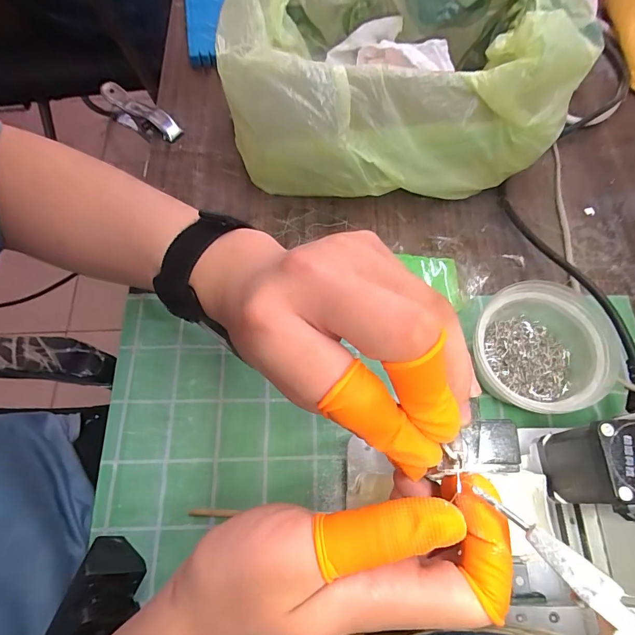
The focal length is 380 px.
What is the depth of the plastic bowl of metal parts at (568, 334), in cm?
29.1
